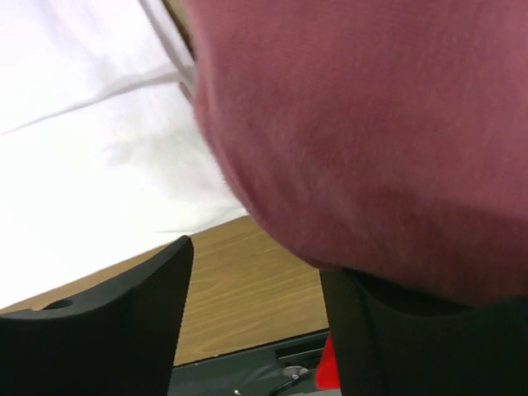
Prompt: so is the pink shirt at (364, 123) left of the tool tip or what
Yes or no?
Response: No.

